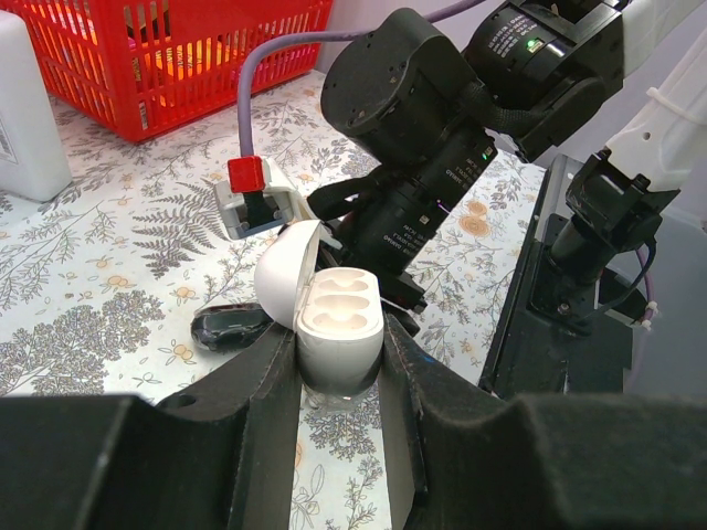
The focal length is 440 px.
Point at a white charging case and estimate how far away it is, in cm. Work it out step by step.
Location: (329, 306)
Edge pixels: (284, 232), (371, 383)
Size in the image = sqrt((371 - 284)^2 + (383 - 232)^2) = 174 px
True size ≈ 4.9 cm
Depth = focal length * true size / size in the image = 440 * 4.9 / 174 = 12.4 cm
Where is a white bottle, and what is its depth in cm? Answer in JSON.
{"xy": [35, 171], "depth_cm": 40.6}
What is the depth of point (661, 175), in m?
0.381
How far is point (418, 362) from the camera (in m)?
0.098
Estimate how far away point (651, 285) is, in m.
0.524
